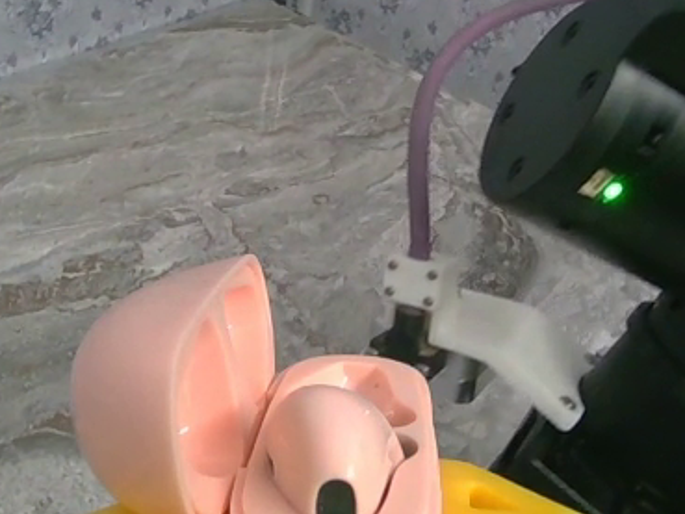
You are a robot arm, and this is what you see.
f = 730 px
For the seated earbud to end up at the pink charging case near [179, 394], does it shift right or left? left
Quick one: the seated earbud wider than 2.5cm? No
